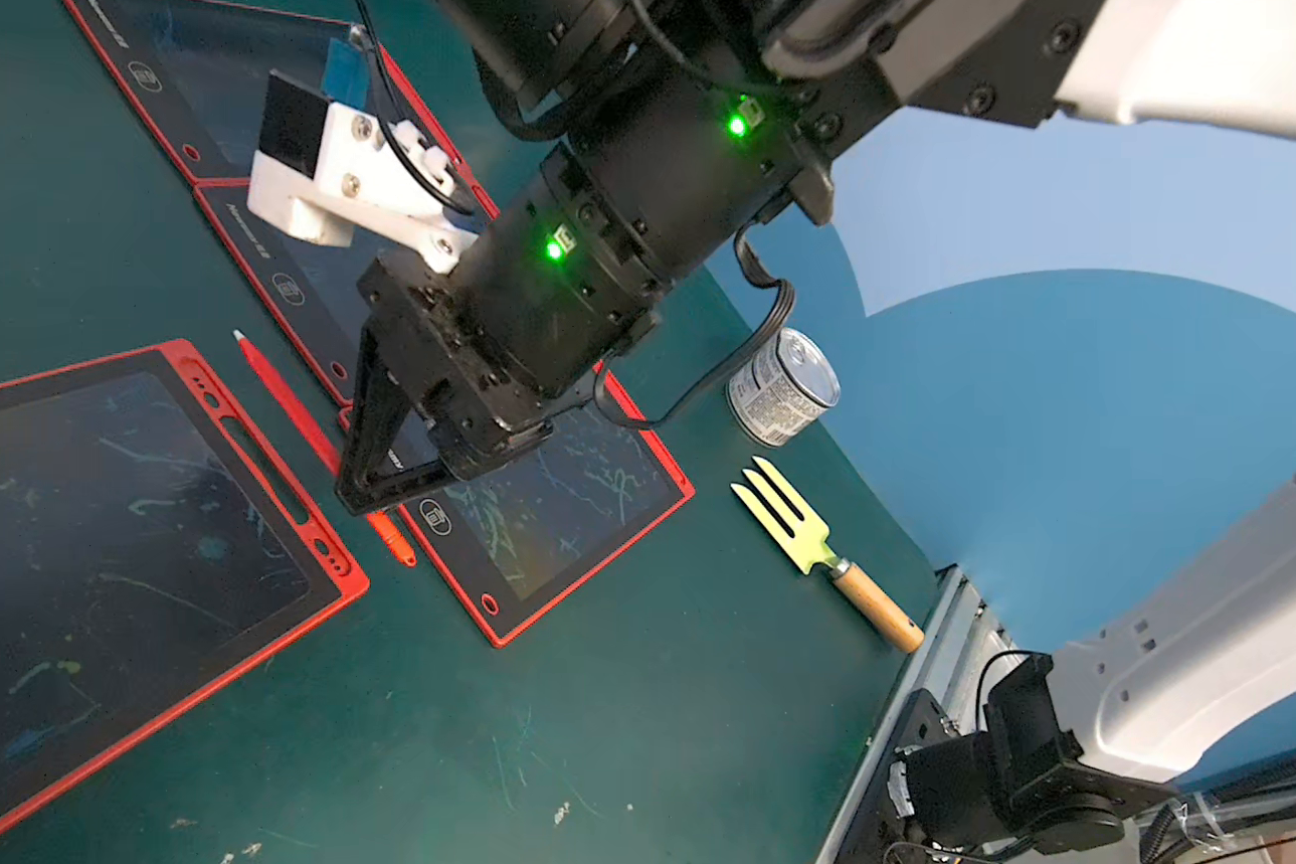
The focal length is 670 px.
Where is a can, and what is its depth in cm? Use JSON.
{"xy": [782, 386], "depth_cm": 53.4}
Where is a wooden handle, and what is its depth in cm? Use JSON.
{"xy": [881, 608], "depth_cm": 52.7}
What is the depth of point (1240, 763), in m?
0.61
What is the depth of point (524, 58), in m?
0.17
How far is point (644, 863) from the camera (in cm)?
33.1
